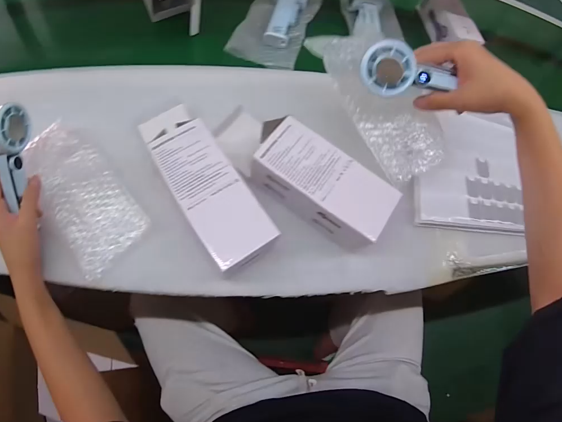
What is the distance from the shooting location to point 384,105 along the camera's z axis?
14.85 inches

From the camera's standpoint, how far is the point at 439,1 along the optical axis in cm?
56.1

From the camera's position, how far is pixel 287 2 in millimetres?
518

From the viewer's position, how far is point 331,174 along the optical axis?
1.225 ft

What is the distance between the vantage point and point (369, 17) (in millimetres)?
537

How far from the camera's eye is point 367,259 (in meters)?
0.420

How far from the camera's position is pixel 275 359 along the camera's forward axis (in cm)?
96.7

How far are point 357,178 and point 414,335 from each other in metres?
0.450

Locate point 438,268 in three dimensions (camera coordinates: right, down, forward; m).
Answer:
(0.212, 0.084, 0.436)

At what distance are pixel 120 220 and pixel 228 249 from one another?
0.494 feet

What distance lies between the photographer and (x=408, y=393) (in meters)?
0.514

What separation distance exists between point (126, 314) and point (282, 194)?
1.599ft

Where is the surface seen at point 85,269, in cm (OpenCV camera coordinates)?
(-23.1, 7.4, 35.6)

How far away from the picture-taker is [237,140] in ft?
1.413

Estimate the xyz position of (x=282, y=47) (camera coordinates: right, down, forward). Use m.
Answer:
(-0.002, -0.261, 0.515)
